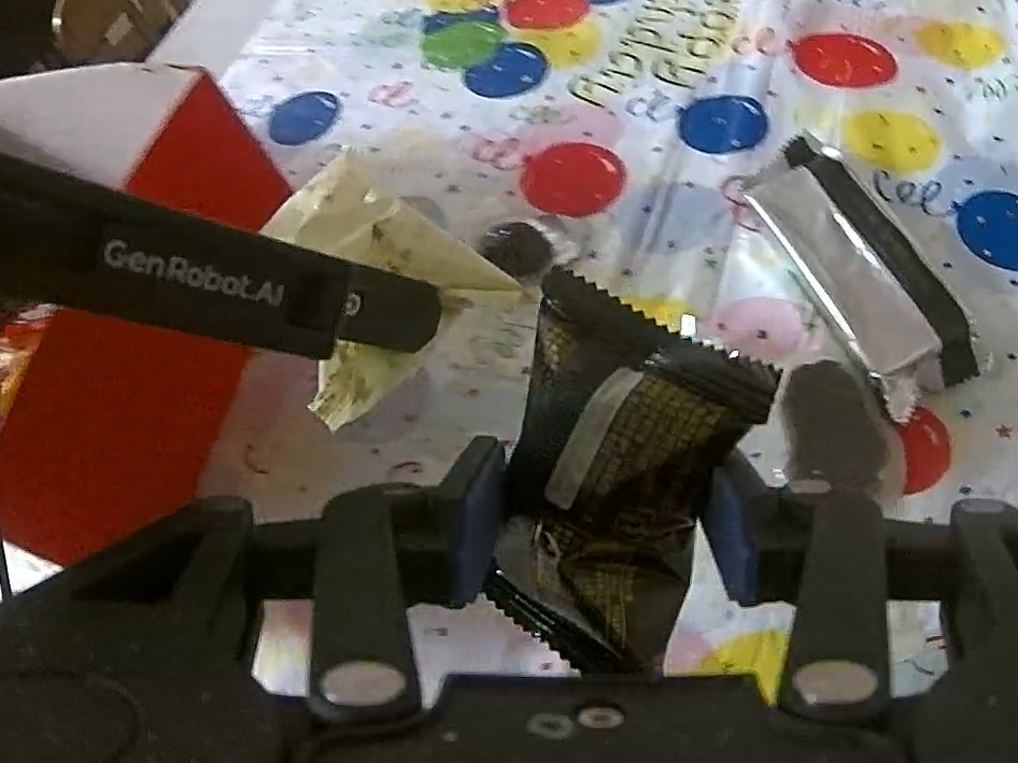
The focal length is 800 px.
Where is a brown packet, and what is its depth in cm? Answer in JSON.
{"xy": [634, 410], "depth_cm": 12.9}
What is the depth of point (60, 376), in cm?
24.2
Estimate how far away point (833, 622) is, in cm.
6.6
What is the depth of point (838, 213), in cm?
30.3
